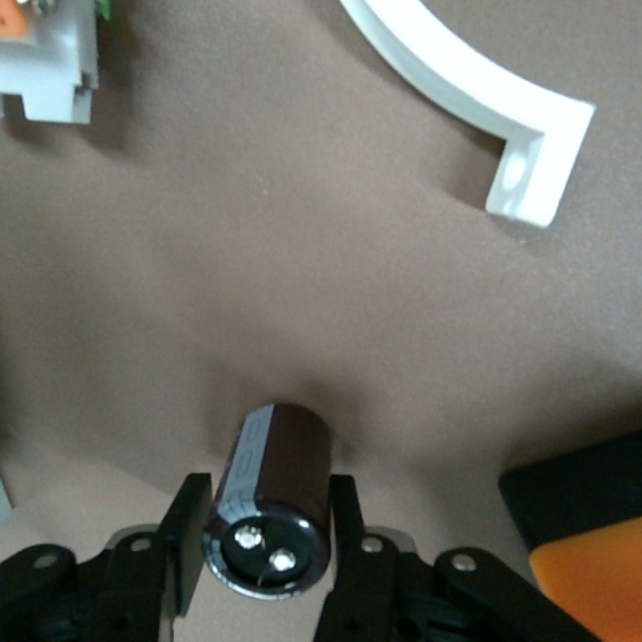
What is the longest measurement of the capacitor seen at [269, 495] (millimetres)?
50 mm
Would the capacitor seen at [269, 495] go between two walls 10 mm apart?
nope
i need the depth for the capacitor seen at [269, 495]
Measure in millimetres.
117 mm
